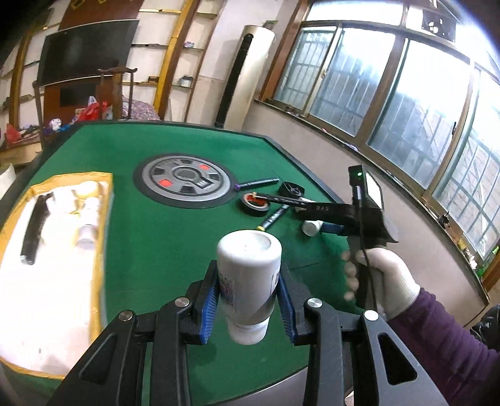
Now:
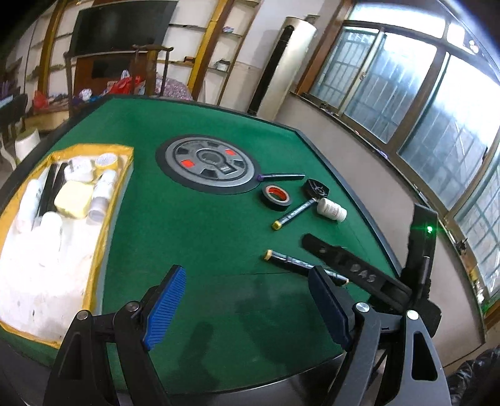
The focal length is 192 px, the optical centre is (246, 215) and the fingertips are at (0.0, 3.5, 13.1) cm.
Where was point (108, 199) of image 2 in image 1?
[95, 226]
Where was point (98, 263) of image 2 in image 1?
[97, 289]
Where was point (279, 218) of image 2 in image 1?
[261, 223]
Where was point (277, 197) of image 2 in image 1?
[255, 204]
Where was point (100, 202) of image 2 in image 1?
[88, 230]
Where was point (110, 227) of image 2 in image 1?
[102, 253]
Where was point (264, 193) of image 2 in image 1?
[243, 201]
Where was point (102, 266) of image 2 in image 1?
[102, 292]
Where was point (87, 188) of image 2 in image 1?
[72, 217]
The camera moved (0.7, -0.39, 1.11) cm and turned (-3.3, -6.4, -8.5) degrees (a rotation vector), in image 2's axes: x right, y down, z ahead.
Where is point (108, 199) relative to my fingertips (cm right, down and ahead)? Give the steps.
Same point in image 1: (95, 226)
Lens distortion: too large to triangulate
Estimated depth: about 19.3 cm
Right of the camera: about -17.2 cm
Down from the camera: about -2.0 cm
Offset = (right, down, depth) - fingertips = (-17.2, -2.0, 19.3) - (0.0, 3.5, 13.1) = (-17.2, -5.5, 6.2) cm
Is that point where the fingertips would close? no
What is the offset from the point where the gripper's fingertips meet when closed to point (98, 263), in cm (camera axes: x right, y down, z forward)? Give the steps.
Same point in image 1: (97, 289)
Lens distortion: too large to triangulate
Estimated depth: about 12.8 cm
Right of the camera: about -13.0 cm
Down from the camera: about 4.2 cm
Offset = (right, down, depth) - fingertips = (-13.0, 4.2, 12.8) - (0.0, 3.5, 13.1) = (-13.0, 0.7, -0.3) cm
Is that point where the fingertips would close? no
